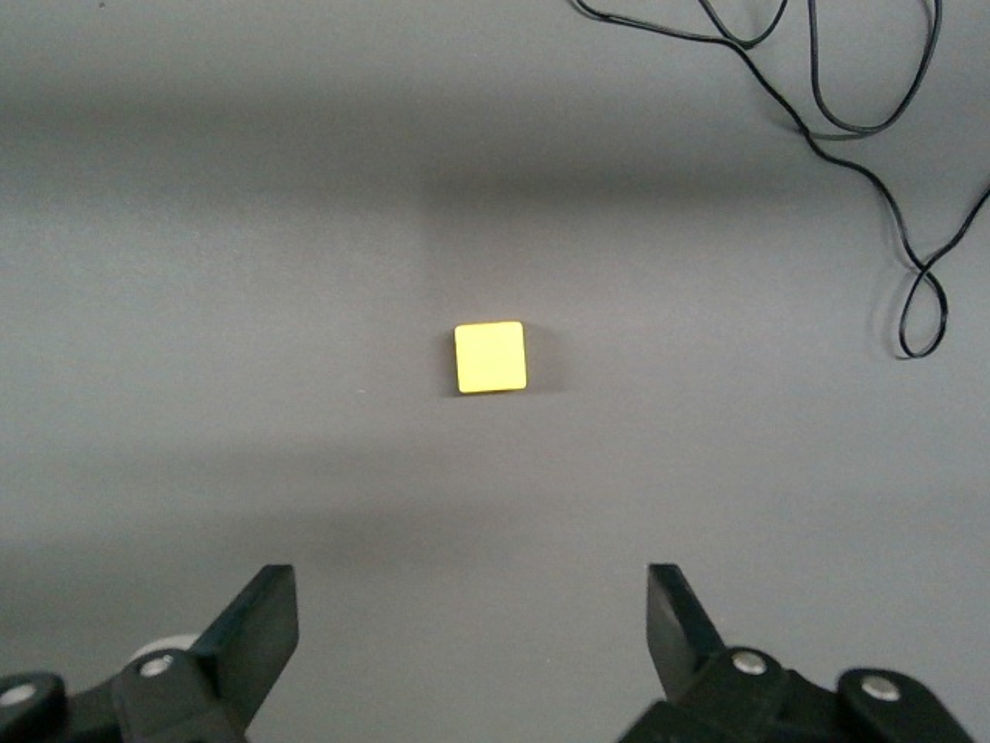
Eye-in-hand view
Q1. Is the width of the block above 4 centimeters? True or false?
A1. true

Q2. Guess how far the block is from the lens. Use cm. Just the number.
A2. 44.7

